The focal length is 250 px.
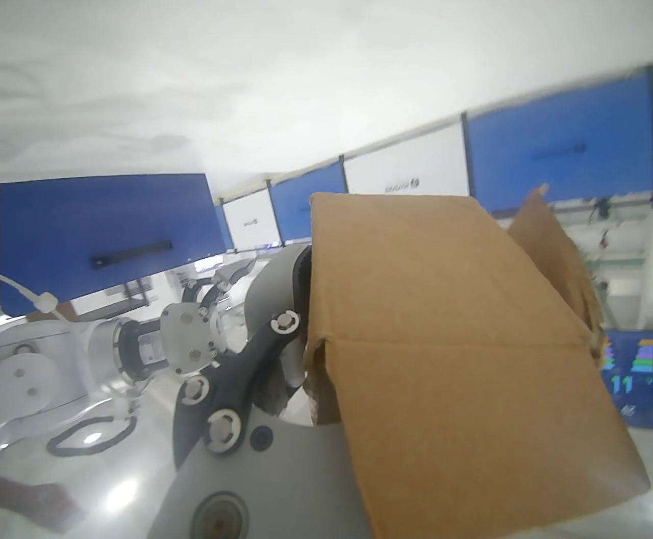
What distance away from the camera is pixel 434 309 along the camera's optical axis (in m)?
0.071

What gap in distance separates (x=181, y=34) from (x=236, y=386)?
20.7 centimetres

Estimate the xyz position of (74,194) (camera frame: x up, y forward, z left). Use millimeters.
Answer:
(117, 358, 380)

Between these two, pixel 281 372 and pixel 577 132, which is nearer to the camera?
pixel 281 372

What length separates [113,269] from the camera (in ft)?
1.397

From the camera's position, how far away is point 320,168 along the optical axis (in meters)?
3.553

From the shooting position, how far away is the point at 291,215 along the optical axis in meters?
4.070

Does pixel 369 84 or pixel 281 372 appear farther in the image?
pixel 369 84

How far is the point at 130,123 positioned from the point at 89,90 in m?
0.069

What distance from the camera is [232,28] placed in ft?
0.489

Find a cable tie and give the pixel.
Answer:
(44, 302)

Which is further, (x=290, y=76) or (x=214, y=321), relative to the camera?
(x=214, y=321)

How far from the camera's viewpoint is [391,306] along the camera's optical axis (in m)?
0.072

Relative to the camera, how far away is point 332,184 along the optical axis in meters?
3.470

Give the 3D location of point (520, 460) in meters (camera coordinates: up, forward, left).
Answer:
(-0.039, 0.046, -0.042)

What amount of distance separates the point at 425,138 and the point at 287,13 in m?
3.079

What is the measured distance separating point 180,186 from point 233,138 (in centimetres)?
22.7

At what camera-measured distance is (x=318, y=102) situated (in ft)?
0.945
